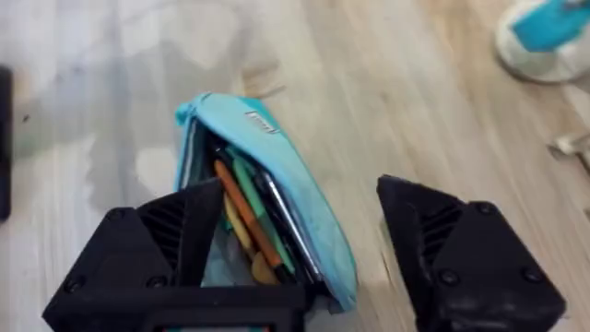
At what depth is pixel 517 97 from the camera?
34.4 centimetres

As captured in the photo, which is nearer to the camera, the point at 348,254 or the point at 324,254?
the point at 324,254

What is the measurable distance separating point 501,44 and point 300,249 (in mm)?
298

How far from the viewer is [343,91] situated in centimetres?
37.1

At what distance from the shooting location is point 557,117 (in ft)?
1.094

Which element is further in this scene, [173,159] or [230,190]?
[173,159]

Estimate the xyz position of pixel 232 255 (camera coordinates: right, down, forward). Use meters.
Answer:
(-0.065, 0.093, 0.330)

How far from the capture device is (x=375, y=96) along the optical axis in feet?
1.196

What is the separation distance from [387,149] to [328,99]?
8.5cm

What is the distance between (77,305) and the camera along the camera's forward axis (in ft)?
0.354

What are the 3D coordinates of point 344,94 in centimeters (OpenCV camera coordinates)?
(5.0, -7.3, 37.0)

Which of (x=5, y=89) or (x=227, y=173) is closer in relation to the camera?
(x=227, y=173)

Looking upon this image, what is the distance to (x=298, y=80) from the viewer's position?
1.253ft

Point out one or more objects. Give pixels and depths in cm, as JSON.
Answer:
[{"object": "green pen", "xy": [253, 190], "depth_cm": 30.8}, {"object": "orange pen", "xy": [238, 205], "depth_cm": 30.7}, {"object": "bag", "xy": [304, 199], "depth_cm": 29.0}]

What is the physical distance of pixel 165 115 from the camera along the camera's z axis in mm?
391

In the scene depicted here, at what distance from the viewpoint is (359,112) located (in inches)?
14.21

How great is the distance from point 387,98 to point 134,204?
0.296 metres

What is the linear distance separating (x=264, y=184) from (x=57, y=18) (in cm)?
39.2
